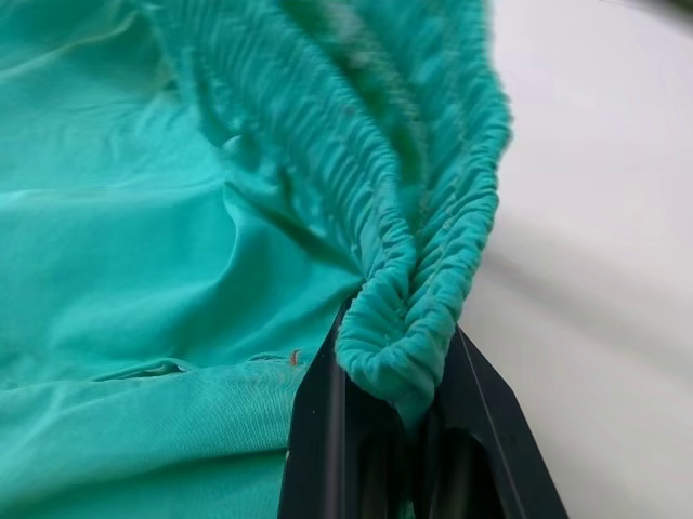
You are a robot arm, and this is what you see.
(1) What depth would a depth sensor at the camera report for the surface at [245, 351] in inches? Format: JSON
Solution: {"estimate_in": 4.2}
(2) Looking at this photo, would you say the surface at [306, 149] is nearer to the camera than the surface at [147, 121]? Format: JSON
Solution: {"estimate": true}
(3) Give me the difference in range between the surface at [115, 422] and the surface at [467, 199], the first being farther. Use inches. Format: JSON
Solution: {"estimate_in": 1.1}
